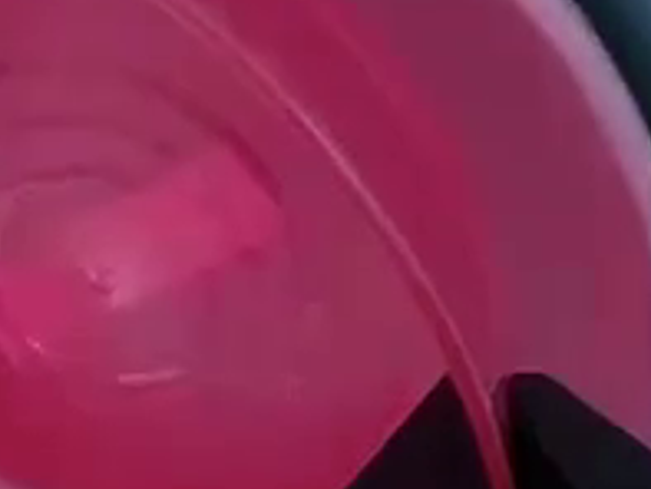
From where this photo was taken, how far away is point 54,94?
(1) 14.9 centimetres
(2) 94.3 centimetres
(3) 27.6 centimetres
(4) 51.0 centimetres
1
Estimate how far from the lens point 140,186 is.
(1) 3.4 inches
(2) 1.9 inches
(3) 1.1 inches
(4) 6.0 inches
4
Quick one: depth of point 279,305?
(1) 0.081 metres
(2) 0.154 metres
2
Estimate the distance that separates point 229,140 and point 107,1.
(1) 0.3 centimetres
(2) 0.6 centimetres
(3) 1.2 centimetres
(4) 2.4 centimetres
4
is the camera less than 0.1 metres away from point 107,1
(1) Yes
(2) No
2
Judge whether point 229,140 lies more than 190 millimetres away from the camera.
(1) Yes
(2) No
2
